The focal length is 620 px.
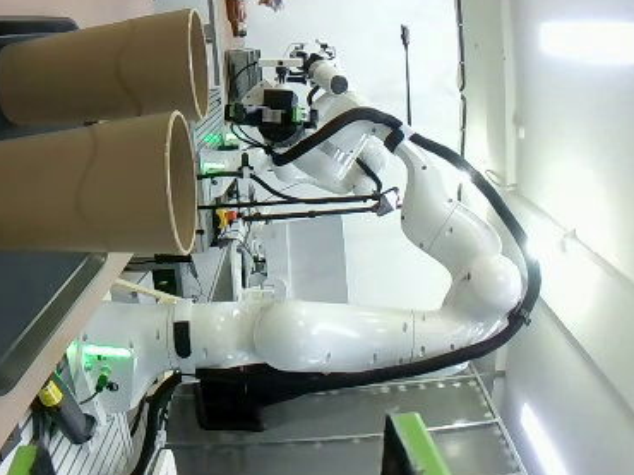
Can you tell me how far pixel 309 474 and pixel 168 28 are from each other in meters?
3.229

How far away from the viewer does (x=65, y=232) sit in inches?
13.23

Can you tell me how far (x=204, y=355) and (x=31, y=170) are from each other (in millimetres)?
646

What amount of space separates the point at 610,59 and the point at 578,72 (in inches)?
14.07

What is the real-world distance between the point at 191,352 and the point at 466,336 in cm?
42.6

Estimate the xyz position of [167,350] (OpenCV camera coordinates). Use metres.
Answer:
(-0.227, 0.176, 0.926)

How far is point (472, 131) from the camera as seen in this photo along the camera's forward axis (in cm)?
442.1

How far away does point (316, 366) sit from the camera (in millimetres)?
892

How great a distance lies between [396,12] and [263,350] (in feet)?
11.591

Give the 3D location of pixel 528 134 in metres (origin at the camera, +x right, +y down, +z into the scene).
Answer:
(1.391, -0.649, 3.863)

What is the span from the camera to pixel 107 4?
727 mm

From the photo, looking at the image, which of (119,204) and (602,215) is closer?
(119,204)

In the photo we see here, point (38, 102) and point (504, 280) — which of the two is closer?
point (38, 102)

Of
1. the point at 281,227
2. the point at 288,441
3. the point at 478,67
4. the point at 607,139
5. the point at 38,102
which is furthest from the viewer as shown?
the point at 478,67

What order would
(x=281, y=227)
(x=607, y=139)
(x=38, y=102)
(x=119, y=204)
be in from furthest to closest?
(x=607, y=139), (x=281, y=227), (x=38, y=102), (x=119, y=204)

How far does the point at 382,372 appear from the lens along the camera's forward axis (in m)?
0.926

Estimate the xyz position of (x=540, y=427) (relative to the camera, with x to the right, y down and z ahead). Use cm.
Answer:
(136.2, 113.1, 346.4)

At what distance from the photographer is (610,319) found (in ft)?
9.283

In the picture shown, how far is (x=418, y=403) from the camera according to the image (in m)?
4.046

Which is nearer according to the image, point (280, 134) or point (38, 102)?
point (38, 102)

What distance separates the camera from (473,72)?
4304 mm

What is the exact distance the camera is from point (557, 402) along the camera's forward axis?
10.946 feet

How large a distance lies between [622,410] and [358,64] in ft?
8.740
